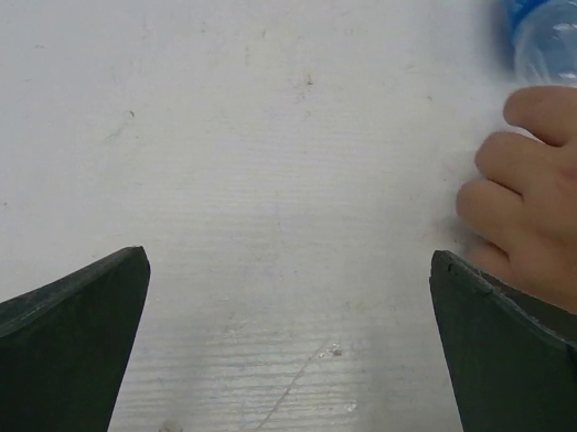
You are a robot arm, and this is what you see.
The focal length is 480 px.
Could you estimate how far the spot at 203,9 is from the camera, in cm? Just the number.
28.4
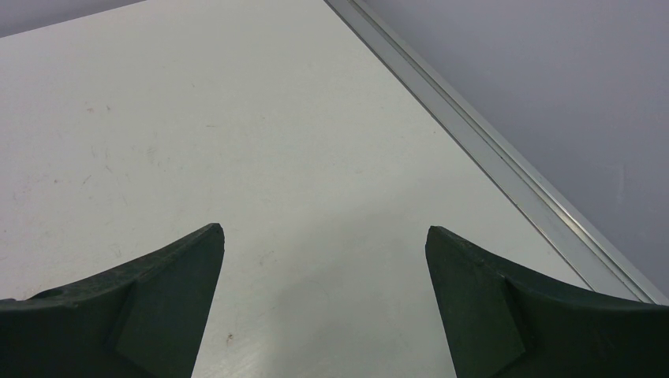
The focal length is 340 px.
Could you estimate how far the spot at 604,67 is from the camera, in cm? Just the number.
23.5
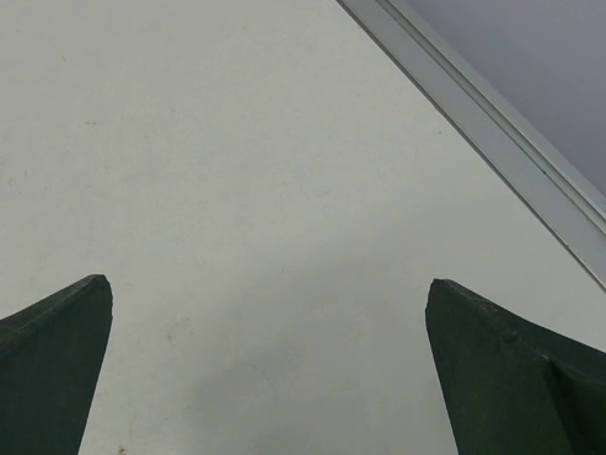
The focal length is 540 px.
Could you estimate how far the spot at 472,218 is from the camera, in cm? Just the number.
27.2
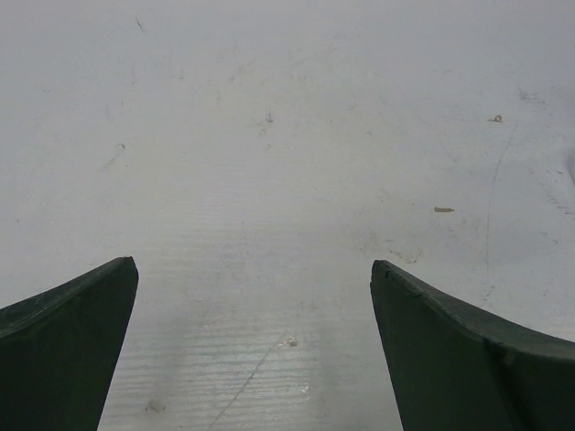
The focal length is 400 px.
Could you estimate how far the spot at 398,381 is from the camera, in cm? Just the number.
12.0
